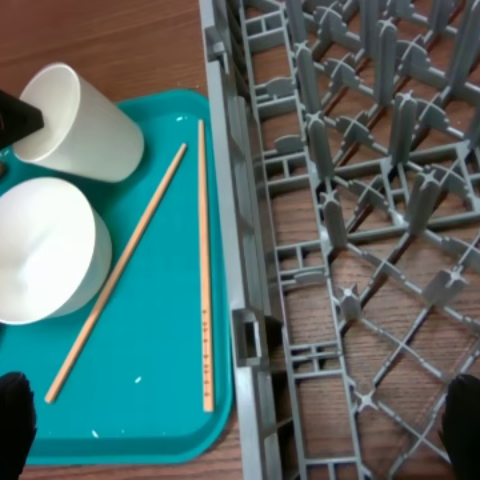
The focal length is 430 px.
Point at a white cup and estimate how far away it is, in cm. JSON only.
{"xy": [88, 142], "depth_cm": 32.4}
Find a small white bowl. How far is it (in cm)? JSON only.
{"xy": [42, 242], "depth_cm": 38.2}
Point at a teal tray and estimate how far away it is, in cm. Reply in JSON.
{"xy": [118, 420], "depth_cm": 32.8}
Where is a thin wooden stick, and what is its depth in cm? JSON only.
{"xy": [178, 159], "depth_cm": 37.8}
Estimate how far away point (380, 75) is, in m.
0.296
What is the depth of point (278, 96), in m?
0.354
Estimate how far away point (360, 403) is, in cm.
27.6
